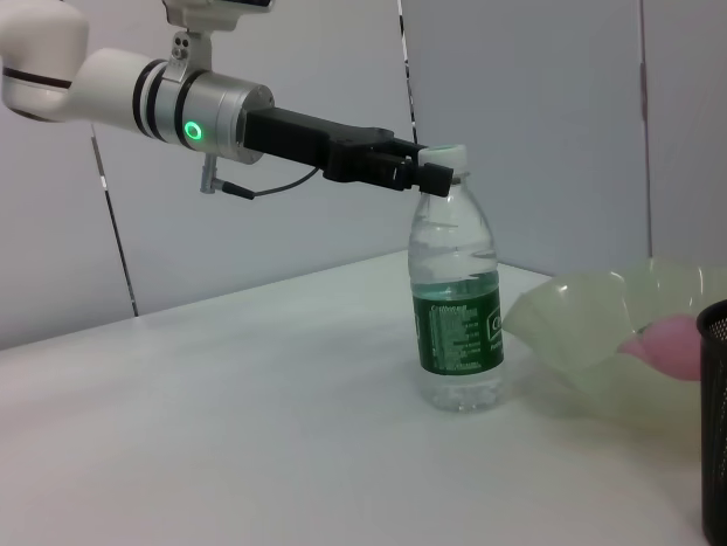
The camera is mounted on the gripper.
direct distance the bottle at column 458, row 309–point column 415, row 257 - 0.044 meters
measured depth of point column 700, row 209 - 0.575 meters
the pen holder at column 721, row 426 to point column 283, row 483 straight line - 0.246 meters
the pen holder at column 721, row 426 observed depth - 0.302 meters
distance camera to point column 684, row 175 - 0.581 meters
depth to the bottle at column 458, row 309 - 0.456 meters
